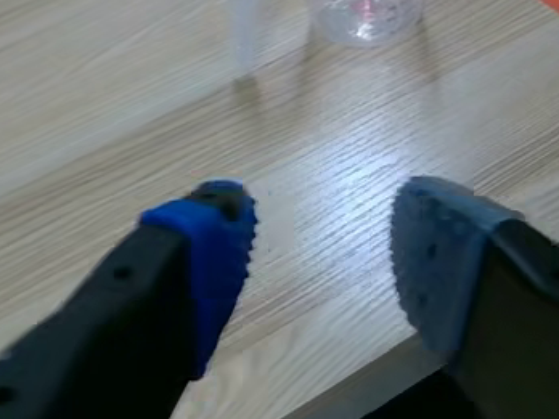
Q1. From the camera, how far is point [42, 291]? A rough figure will do. Say it as you would aloud.
A1. Three hundred thirty-four millimetres

Q2. Can you estimate how far point [113, 334] is from point [386, 156]? A rough figure will do. Say it as you would aloud.
A2. Two hundred eighty-one millimetres

Q3. What depth would a depth sensor at the camera report for point [386, 156]? A rough figure will do. Say it as you would aloud.
A3. Three hundred fifty-three millimetres

Q4. Quick one: point [328, 400] nearer the lens than point [278, 156]? Write 1 for yes and 0 for no.
A4. 1

Q5. Point [359, 212] is how far from point [278, 156]? A rough figure will do. Say it as you would aloud.
A5. Sixty millimetres

Q6. What's the camera's distance to point [249, 350]? A rough figure will do. Say it as you would aloud.
A6. Three hundred one millimetres

Q7. As seen in the photo, which lies farther from the camera: point [113, 334] or point [359, 212]?
A7. Point [359, 212]

Q8. How far is point [328, 400] away from point [42, 291]? A rough figure will do. Say it as you would aloud.
A8. One hundred fifty-nine millimetres

